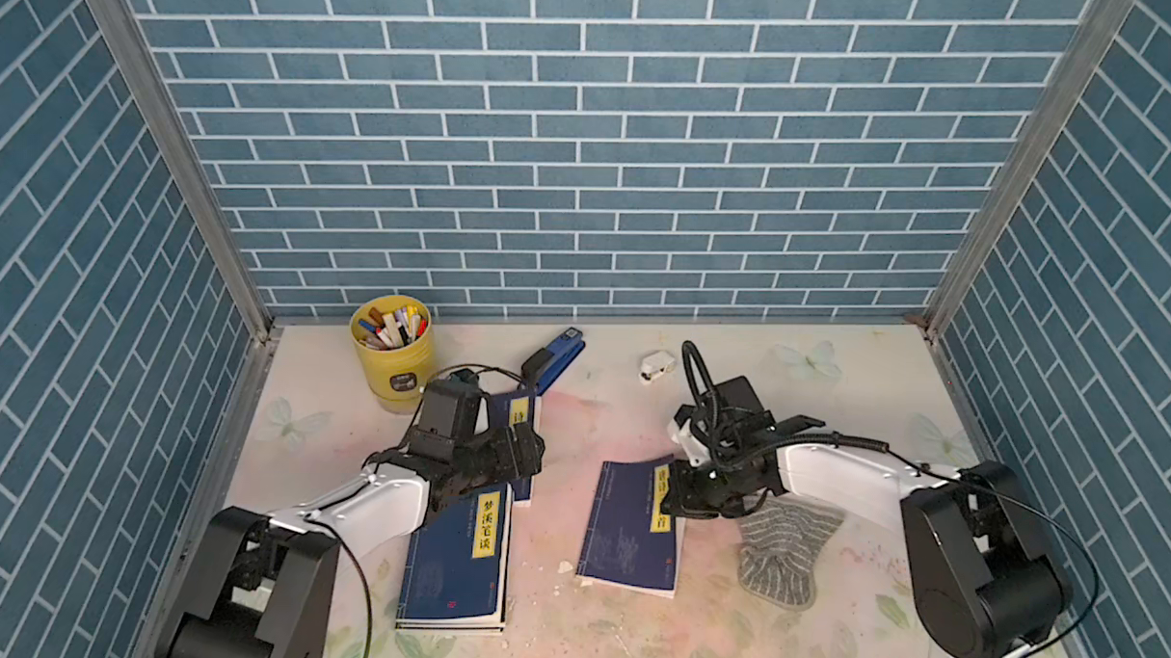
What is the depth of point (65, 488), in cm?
78.2
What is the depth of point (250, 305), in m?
1.216
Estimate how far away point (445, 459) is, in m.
0.748
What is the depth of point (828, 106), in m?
0.970
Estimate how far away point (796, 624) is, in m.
0.897
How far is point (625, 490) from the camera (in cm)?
101.1
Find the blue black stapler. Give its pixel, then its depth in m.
(544, 366), 1.119 m
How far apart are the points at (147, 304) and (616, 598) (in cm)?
73.7
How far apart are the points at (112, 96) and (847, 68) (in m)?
0.934
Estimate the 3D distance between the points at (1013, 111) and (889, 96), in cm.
18.2
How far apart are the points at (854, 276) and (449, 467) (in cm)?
82.1
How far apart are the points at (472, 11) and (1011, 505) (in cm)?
78.6
